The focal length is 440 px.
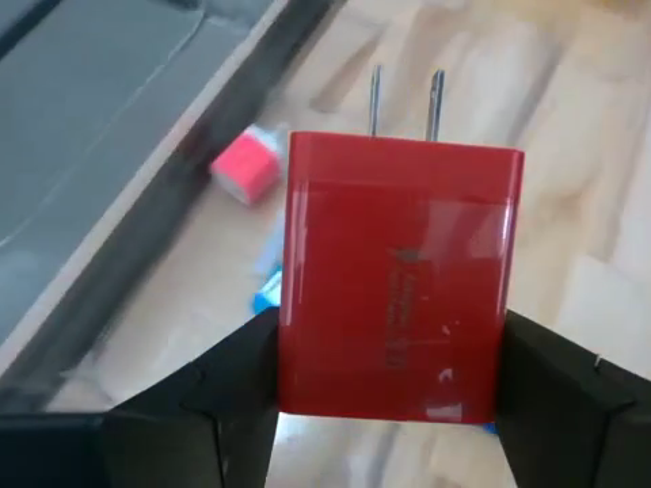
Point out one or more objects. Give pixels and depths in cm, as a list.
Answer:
- red charger (399,271): 8.3 cm

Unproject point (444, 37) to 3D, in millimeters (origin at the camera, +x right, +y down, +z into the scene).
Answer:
(89, -155, 325)

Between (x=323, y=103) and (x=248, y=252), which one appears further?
(x=323, y=103)

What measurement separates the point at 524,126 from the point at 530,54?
0.222 feet

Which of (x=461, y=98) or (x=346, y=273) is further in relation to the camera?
(x=461, y=98)

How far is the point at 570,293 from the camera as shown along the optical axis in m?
0.243

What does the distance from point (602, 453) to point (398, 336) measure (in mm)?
37

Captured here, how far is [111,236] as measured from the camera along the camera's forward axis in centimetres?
25.0

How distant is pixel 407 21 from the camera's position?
333mm

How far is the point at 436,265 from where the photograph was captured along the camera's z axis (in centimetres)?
8.2

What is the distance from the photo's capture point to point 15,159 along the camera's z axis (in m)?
0.288

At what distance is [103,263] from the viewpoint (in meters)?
0.248

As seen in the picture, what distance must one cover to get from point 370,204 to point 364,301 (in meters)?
0.019

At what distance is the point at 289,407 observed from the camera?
0.283 feet

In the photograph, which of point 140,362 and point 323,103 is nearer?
point 140,362

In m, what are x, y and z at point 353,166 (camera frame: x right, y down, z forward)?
(0.005, -0.015, 0.082)

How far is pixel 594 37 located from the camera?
12.62 inches

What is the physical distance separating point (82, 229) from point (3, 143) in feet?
0.314
